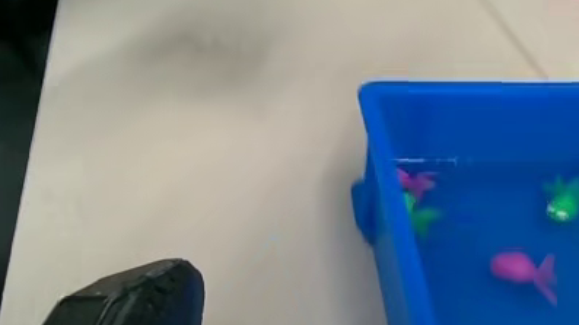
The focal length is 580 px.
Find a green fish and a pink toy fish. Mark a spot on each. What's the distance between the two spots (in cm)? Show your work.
Green fish: at (568, 196), depth ≈ 35.7 cm
Pink toy fish: at (509, 265), depth ≈ 31.7 cm
Difference across the image ≈ 6.2 cm
Depth difference = 35.7 - 31.7 = 4.0 cm
Distance = √(difference across the image² + depth difference²) = √(6.2² + 4.0²) = 7.4 cm
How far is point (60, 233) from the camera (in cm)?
34.3
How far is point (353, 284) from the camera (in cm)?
32.7
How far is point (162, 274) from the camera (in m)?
0.083
